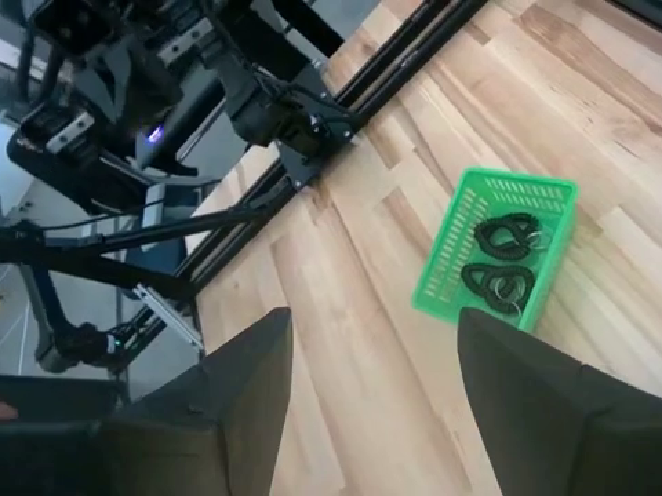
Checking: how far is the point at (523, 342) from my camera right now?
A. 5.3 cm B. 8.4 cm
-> B
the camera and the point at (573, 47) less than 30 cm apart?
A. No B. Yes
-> A
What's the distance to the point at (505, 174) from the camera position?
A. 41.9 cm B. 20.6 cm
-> A
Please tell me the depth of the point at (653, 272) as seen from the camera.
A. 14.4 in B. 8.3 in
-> A
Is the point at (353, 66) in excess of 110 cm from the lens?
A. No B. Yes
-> A
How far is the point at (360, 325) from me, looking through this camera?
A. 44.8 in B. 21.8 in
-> B
